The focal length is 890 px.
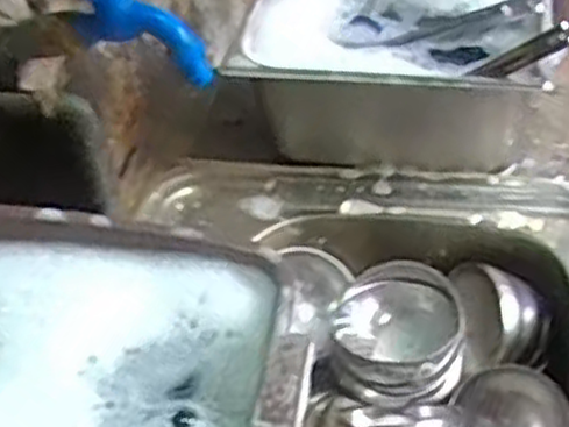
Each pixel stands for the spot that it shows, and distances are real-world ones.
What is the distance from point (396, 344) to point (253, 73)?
0.29 metres

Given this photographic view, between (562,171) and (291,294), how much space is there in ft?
1.46

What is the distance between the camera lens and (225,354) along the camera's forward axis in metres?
0.57

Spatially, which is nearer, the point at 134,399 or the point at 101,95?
the point at 134,399

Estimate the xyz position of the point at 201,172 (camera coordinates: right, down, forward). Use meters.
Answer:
(-0.085, -0.043, 0.931)

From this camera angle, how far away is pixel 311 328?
893 mm

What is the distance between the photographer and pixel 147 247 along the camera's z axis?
2.052 feet

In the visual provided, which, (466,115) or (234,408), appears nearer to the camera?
(234,408)

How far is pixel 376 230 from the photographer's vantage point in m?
0.89

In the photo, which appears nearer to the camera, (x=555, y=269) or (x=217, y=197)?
(x=555, y=269)

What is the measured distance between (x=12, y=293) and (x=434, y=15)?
21.15 inches

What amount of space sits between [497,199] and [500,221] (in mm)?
26

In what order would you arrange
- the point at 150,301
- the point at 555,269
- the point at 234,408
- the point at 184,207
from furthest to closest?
the point at 184,207, the point at 555,269, the point at 150,301, the point at 234,408

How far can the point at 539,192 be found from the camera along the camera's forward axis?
87.4cm

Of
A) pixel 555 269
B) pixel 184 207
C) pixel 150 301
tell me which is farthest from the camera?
pixel 184 207

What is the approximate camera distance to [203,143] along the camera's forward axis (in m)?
1.05

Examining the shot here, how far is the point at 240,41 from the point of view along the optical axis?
893 mm

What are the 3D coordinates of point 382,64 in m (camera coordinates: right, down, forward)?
(0.095, -0.145, 0.854)

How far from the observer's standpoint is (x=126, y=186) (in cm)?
90.3

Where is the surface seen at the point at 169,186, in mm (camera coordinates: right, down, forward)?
(-116, -28, 914)

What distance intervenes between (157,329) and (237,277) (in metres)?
0.06

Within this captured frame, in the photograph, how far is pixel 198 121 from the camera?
1.04m

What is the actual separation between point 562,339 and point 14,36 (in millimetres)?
588
